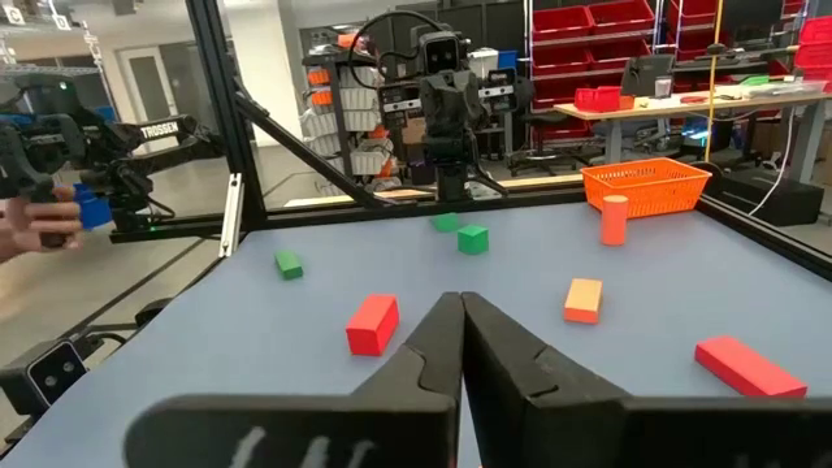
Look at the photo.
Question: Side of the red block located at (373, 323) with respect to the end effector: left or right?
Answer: left

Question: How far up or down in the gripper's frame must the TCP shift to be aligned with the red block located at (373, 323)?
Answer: 15.1 cm down

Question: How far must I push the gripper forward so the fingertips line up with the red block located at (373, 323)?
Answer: 23.1 cm

